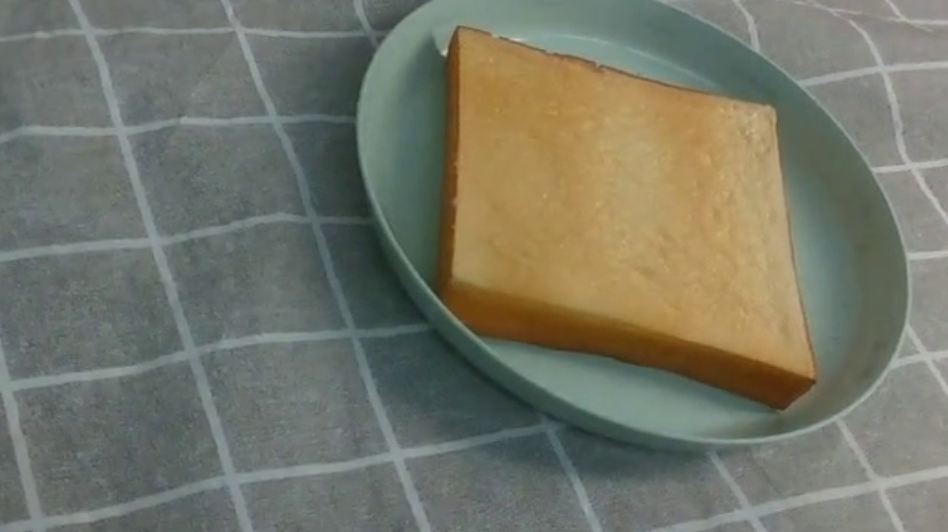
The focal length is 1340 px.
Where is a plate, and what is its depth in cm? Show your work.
Pixel: (635, 404)
Edge pixels: (370, 64), (884, 372)
Size in pixels = √((884 - 370)² + (372 - 64)²) = 599 px
True size ≈ 18.0 cm
Depth = focal length × true size / size in pixels = 1340 × 18.0 / 599 = 40.3 cm
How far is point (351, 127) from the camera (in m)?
0.41
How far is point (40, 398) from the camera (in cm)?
32.9
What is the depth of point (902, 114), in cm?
50.8
